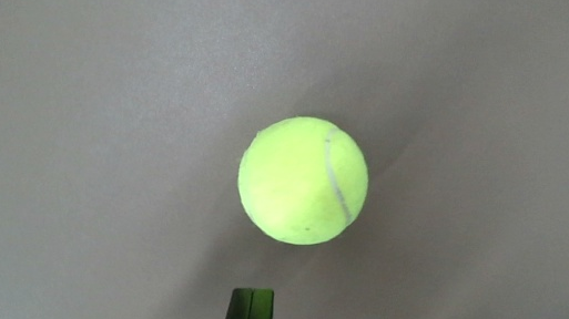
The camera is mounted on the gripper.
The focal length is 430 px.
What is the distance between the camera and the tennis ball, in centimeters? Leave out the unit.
20.1

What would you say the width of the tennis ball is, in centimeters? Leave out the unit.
6.3

